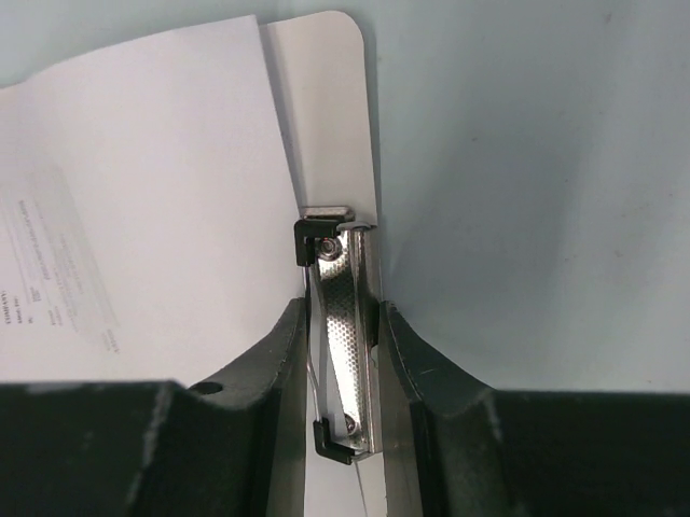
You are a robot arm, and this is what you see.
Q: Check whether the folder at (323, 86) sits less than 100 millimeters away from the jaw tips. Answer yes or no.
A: yes
